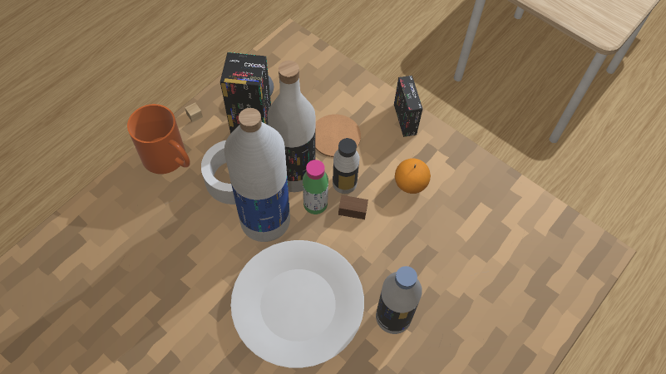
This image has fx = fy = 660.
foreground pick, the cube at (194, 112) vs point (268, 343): Point (268, 343)
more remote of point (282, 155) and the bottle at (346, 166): The bottle at (346, 166)
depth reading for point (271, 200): 102.6 cm
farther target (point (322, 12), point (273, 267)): Point (322, 12)
